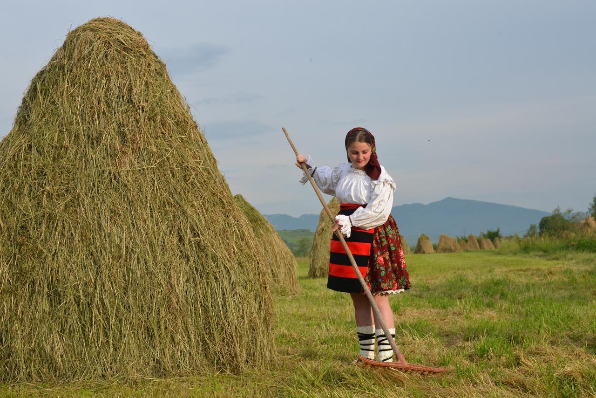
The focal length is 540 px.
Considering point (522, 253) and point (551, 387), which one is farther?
point (522, 253)

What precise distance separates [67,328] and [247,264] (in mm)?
1554

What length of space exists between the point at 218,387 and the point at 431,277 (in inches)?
426

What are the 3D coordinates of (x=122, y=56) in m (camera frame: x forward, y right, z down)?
(5.08, -1.64, -1.34)

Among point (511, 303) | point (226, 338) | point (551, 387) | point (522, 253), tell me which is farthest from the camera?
point (522, 253)

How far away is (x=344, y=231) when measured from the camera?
4.32m

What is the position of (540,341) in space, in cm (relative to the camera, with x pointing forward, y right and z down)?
(534, 239, 140)

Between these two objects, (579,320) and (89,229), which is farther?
(579,320)

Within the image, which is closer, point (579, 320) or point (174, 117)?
point (174, 117)

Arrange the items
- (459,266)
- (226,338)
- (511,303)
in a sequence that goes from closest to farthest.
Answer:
1. (226,338)
2. (511,303)
3. (459,266)

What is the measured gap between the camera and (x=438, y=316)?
24.3ft

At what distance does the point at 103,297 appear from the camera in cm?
440

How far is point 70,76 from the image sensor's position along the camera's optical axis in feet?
16.4

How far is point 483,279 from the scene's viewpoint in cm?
1213

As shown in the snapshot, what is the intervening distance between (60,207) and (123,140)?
78cm

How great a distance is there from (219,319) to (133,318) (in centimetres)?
69

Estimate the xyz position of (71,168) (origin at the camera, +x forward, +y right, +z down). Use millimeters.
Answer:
(4699, -1966, -268)

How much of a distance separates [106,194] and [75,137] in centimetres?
63

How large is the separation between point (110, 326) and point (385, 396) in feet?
7.37

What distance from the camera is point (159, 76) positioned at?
5199 millimetres

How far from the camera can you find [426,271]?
54.4ft

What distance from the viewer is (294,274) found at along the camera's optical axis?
1216 cm

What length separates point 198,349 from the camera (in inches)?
178
